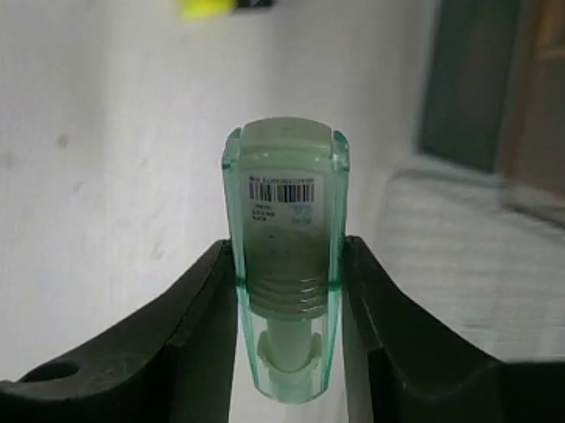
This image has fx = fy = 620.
The distance from the camera to the point at column 260, row 185 comes out to 131 millimetres.
The small pale-green translucent stick at column 285, row 176 appears at a camera distance of 130 millimetres.
The point at column 125, row 2 lies at a distance from the small pale-green translucent stick at column 285, row 176 of about 211 millimetres.
A string stretched from the point at column 70, row 8 to the point at column 375, row 61 would measure 169 millimetres.
